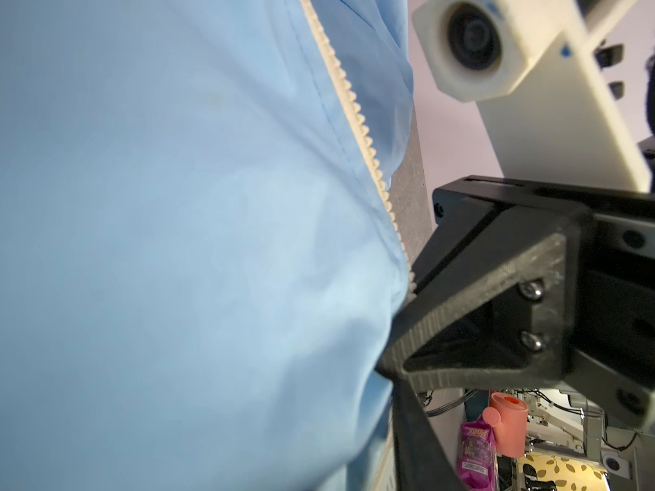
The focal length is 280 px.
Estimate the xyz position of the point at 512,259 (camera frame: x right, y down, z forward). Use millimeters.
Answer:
(57, 4, 79)

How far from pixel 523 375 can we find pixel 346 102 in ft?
0.35

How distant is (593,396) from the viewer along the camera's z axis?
88 millimetres

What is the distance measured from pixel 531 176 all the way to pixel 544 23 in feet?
0.21

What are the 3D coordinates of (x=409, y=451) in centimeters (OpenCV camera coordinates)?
(1.9, 4.5, 6.3)

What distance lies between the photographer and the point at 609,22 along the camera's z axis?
2.59 inches

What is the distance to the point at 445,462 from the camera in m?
0.06

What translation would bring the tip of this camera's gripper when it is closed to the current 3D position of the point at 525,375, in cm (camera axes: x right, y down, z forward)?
(6.3, -0.5, 0.1)

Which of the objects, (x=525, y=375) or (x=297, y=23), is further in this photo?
(x=525, y=375)

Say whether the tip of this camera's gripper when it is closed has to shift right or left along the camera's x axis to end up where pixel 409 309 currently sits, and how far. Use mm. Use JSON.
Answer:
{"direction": "right", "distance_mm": 18}

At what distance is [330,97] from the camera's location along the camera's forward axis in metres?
0.07

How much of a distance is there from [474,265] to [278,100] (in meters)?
0.07

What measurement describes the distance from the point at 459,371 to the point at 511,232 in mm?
49

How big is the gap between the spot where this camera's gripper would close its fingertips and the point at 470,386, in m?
0.04

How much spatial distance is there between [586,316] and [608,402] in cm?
2.6

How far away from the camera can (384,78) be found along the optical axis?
0.23 metres

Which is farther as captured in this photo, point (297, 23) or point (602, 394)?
point (602, 394)

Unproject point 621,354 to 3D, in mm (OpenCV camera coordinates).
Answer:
(98, 34, 82)

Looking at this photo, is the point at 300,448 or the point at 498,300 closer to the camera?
the point at 300,448

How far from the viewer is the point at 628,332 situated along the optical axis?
78mm

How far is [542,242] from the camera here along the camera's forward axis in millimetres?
77

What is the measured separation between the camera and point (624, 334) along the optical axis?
8.0 cm

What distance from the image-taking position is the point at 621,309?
7.8 cm
